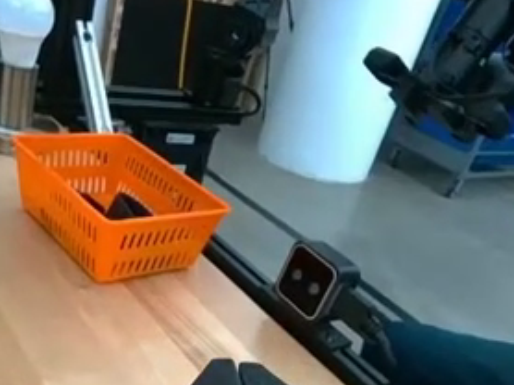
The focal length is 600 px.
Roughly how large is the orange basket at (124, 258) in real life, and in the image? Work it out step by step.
Real span ≈ 17.9 cm
Edges: (15, 138), (191, 263)
Span in pixels = √((191 − 15)² + (263 − 138)²) = 216 px
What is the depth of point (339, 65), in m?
2.371
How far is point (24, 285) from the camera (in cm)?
43.5
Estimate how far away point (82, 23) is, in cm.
60.0
